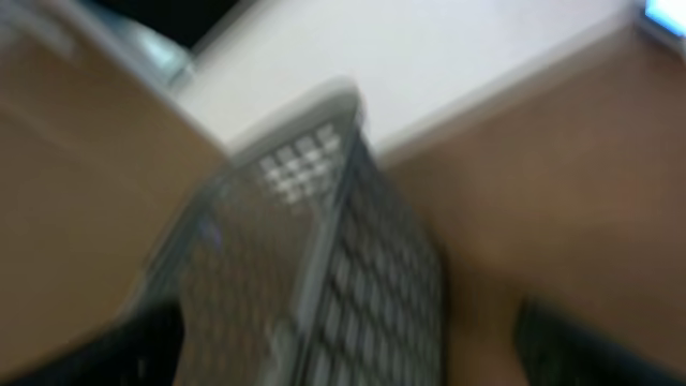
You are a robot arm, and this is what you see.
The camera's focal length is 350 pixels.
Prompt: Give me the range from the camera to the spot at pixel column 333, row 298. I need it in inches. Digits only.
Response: 9.6

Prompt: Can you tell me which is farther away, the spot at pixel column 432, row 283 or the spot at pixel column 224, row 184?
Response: spot at pixel column 224, row 184

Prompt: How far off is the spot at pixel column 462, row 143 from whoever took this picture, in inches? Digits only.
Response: 25.1

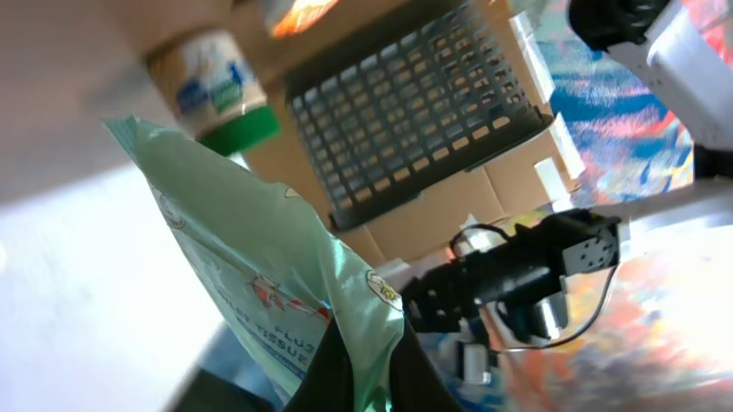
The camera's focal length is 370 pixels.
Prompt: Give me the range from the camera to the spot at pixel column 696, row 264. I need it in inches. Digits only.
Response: 42.7

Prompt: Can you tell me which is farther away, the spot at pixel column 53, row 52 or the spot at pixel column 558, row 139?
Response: spot at pixel column 558, row 139

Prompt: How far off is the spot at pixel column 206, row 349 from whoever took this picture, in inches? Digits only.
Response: 26.5

